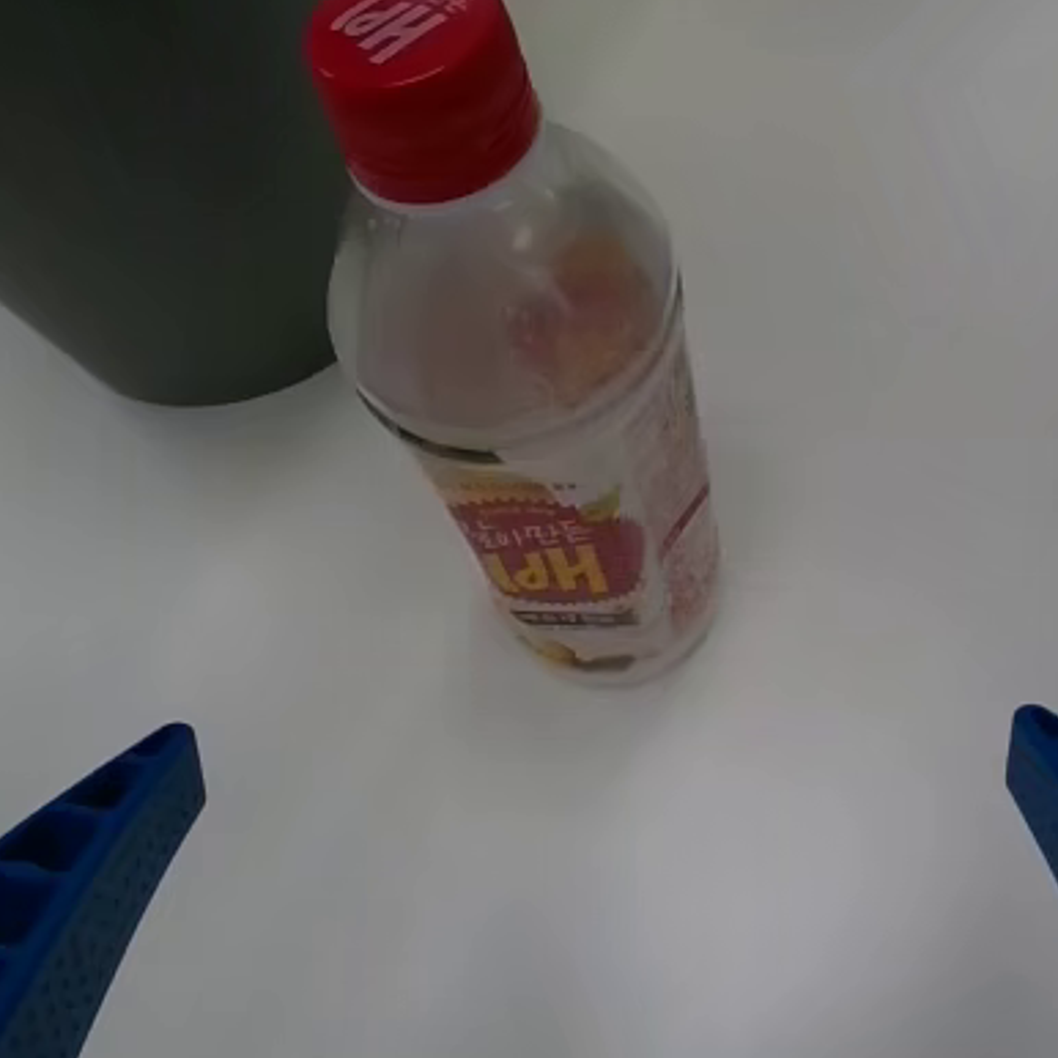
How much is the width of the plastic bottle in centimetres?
6.4 centimetres

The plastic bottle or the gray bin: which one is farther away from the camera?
the gray bin

